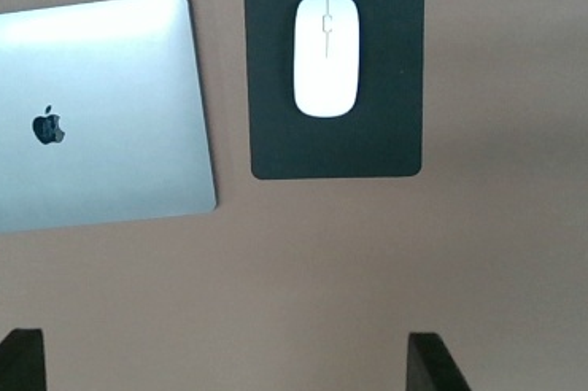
(1) sideways + vertical offset from gripper axis to the glossy mouse
Use a full sentence.
Solution: Aiming the tool tip at the glossy mouse without moving forward requires 62 millimeters to the right and 96 millimeters up.
(2) Tell me how much farther the gripper must advance to line up with the glossy mouse. Use a full sentence.
Solution: Depth-wise, along the approach, the glossy mouse lies in front of the fingers by 395 millimeters.
